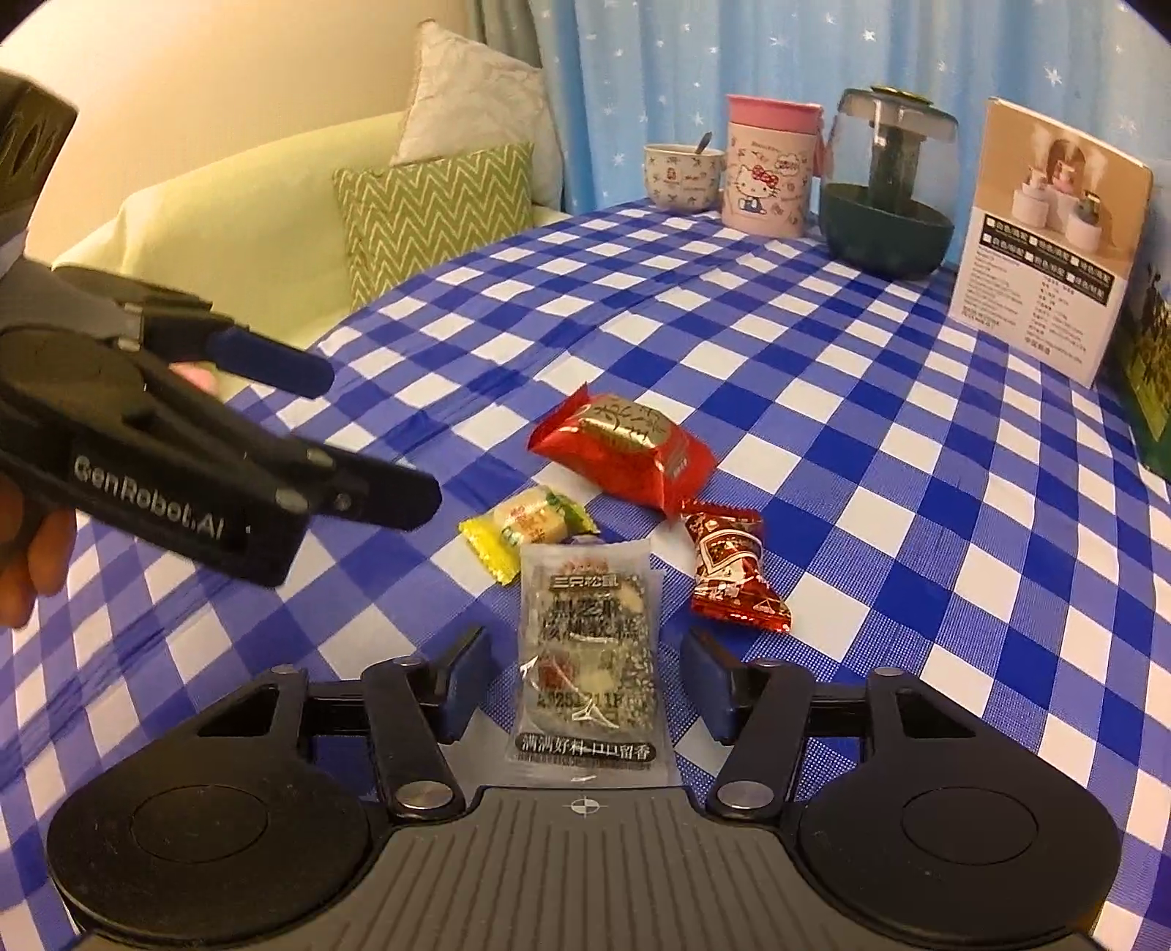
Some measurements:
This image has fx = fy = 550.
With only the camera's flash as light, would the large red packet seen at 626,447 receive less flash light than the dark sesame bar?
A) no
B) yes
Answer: B
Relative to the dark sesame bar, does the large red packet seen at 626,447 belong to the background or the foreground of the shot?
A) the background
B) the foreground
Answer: A
